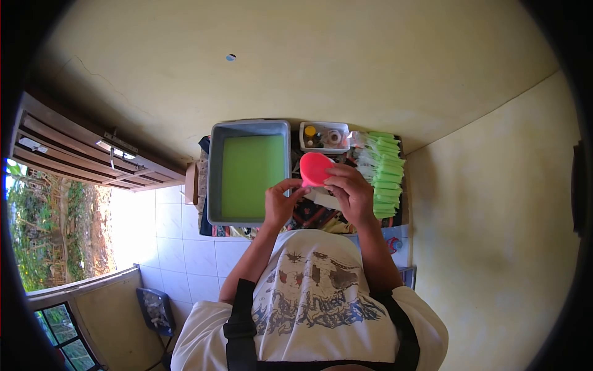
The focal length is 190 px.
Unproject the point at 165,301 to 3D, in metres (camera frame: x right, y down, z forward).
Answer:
(-1.202, 1.038, 1.175)

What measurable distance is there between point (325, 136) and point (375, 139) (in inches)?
9.36

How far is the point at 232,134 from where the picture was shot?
0.750 m

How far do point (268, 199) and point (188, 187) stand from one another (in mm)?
951

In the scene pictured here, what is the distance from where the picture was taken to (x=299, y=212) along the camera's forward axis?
2.568 feet

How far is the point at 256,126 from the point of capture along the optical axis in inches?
28.05

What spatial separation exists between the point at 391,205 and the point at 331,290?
1.906 feet

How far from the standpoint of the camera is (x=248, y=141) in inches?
32.73

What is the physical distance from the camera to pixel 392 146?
803mm

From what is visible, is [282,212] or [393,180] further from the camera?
[393,180]

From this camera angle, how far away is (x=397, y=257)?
1234 millimetres

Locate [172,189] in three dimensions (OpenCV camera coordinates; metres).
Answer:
(-1.108, 0.020, 1.420)

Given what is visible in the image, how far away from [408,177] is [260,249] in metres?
1.298

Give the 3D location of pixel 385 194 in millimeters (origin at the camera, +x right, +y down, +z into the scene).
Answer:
(370, 29, 742)

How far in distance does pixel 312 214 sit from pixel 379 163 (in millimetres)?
358

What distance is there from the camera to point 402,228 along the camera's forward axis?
123.8cm

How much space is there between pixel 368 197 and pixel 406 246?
3.591ft

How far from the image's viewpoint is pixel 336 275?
1.225 feet

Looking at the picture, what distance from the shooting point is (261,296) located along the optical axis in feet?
1.004
